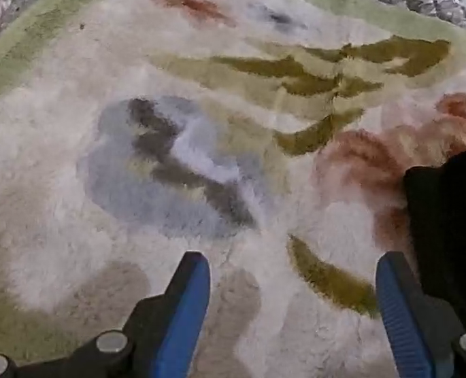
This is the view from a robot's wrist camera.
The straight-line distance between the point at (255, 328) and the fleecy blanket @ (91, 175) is 98 mm.
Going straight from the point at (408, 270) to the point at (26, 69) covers 213 mm.
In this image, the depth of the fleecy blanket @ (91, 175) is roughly 184 mm.
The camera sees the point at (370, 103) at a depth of 291 mm.
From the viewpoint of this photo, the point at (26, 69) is 209 mm away.
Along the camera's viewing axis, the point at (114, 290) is 156 mm out.
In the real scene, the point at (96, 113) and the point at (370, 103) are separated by 193 mm, point to point.
